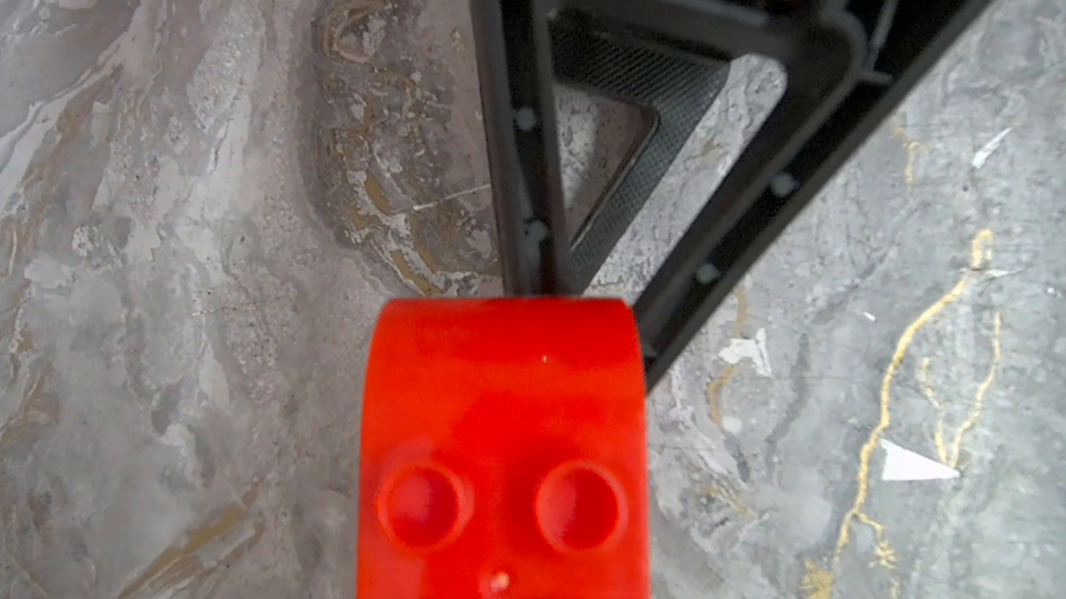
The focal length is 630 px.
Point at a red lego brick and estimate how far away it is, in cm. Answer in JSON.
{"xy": [504, 561], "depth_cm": 6.8}
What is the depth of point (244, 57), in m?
0.202
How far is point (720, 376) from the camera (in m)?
0.172
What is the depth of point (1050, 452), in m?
0.160
